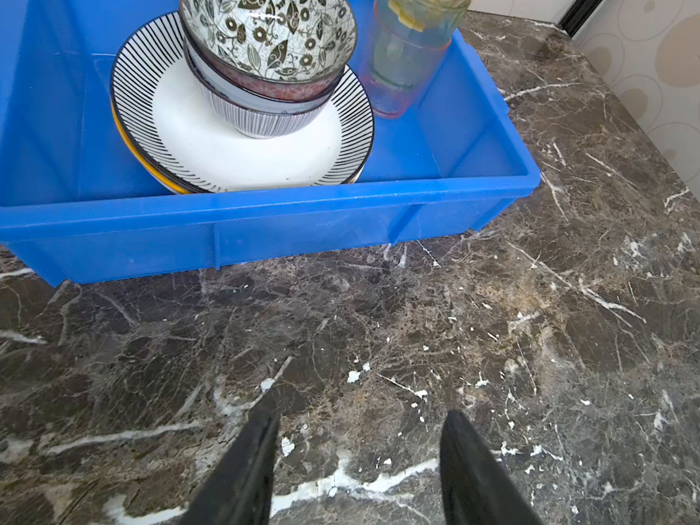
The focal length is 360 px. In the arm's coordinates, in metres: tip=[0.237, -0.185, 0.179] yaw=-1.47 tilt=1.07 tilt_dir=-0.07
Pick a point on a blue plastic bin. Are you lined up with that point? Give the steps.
Blue plastic bin: at (236, 235)
Going straight down, the gripper lands at: (273, 466)
Error right in the image ≈ -0.045 m
Error up in the image ≈ 0.121 m
Image right, in the arm's axes = (cos(yaw), sin(yaw)) = (cos(-1.47), sin(-1.47)) = (0.101, -0.995)
Image up, in the arm's axes = (-sin(yaw), cos(yaw)) = (0.995, 0.101)
Move = error right × image right + error up × image up = -0.045 × (0.101, -0.995) + 0.121 × (0.995, 0.101) = (0.116, 0.057) m
Target = tip + move = (0.237, -0.185) + (0.116, 0.057) = (0.353, -0.128) m
Length of the move = √(0.116² + 0.057²) = 0.129 m
Lined up (within 0.02 m)? 0.129 ≥ 0.02, so no
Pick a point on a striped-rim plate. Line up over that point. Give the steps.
Striped-rim plate: at (236, 146)
Going straight down, the gripper lands at: (273, 466)
Error right in the image ≈ -0.060 m
Error up in the image ≈ 0.210 m
Image right, in the arm's axes = (cos(yaw), sin(yaw)) = (cos(-1.47), sin(-1.47)) = (0.101, -0.995)
Image up, in the arm's axes = (-sin(yaw), cos(yaw)) = (0.995, 0.101)
Move = error right × image right + error up × image up = -0.060 × (0.101, -0.995) + 0.210 × (0.995, 0.101) = (0.203, 0.081) m
Target = tip + move = (0.237, -0.185) + (0.203, 0.081) = (0.440, -0.104) m
Length of the move = √(0.203² + 0.081²) = 0.219 m
Lined up before moving (within 0.02 m)? 0.219 ≥ 0.02, so no
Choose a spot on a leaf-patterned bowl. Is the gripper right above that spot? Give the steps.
Leaf-patterned bowl: at (270, 13)
Going straight down, the gripper lands at: (273, 466)
Error right in the image ≈ -0.049 m
Error up in the image ≈ 0.287 m
Image right, in the arm's axes = (cos(yaw), sin(yaw)) = (cos(-1.47), sin(-1.47)) = (0.101, -0.995)
Image up, in the arm's axes = (-sin(yaw), cos(yaw)) = (0.995, 0.101)
Move = error right × image right + error up × image up = -0.049 × (0.101, -0.995) + 0.287 × (0.995, 0.101) = (0.281, 0.078) m
Target = tip + move = (0.237, -0.185) + (0.281, 0.078) = (0.518, -0.107) m
Length of the move = √(0.281² + 0.078²) = 0.292 m
Lined up (within 0.02 m)? 0.292 ≥ 0.02, so no
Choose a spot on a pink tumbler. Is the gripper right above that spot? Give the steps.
Pink tumbler: at (394, 85)
Going straight down, the gripper lands at: (273, 466)
Error right in the image ≈ 0.080 m
Error up in the image ≈ 0.311 m
Image right, in the arm's axes = (cos(yaw), sin(yaw)) = (cos(-1.47), sin(-1.47)) = (0.101, -0.995)
Image up, in the arm's axes = (-sin(yaw), cos(yaw)) = (0.995, 0.101)
Move = error right × image right + error up × image up = 0.080 × (0.101, -0.995) + 0.311 × (0.995, 0.101) = (0.318, -0.048) m
Target = tip + move = (0.237, -0.185) + (0.318, -0.048) = (0.555, -0.233) m
Length of the move = √(0.318² + (-0.048)²) = 0.322 m
Lined up (within 0.02 m)? 0.322 ≥ 0.02, so no
